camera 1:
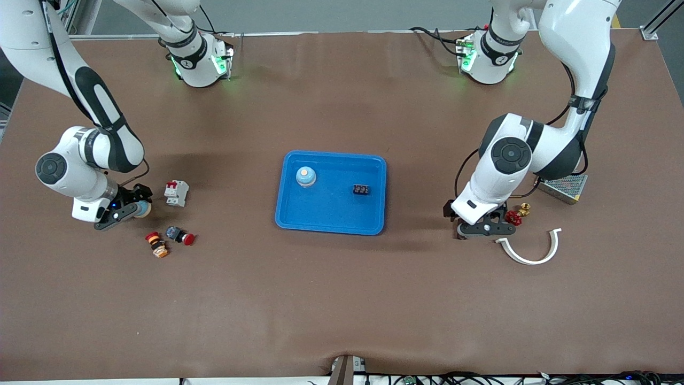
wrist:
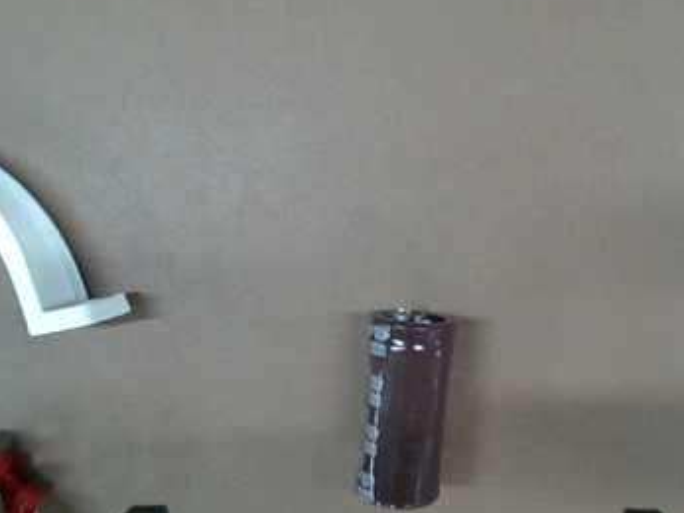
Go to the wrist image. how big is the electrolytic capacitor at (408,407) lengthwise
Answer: 6 cm
